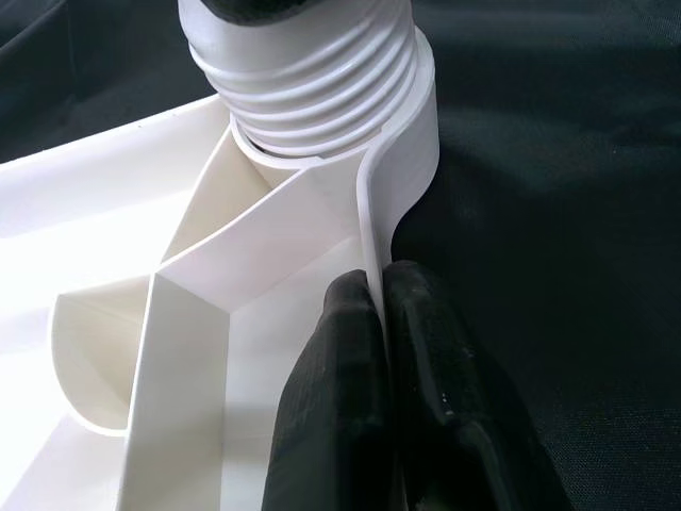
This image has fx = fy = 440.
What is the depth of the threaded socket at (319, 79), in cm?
10.1
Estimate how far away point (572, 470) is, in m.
0.09
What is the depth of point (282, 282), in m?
0.15
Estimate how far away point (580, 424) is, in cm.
9.6
